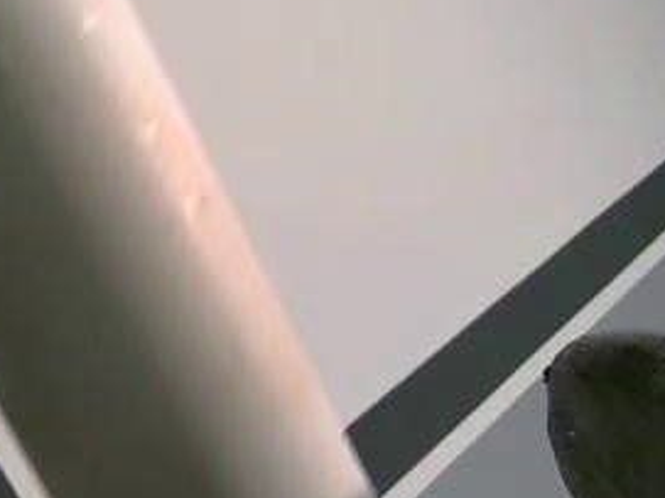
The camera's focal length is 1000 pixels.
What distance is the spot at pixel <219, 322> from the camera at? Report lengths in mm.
70mm.
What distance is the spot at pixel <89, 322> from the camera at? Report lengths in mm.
66mm.
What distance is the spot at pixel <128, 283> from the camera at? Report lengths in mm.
67mm.
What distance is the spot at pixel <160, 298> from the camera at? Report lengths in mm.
67mm.
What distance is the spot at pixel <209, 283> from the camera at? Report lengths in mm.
71mm.
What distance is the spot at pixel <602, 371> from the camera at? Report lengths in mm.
97mm.
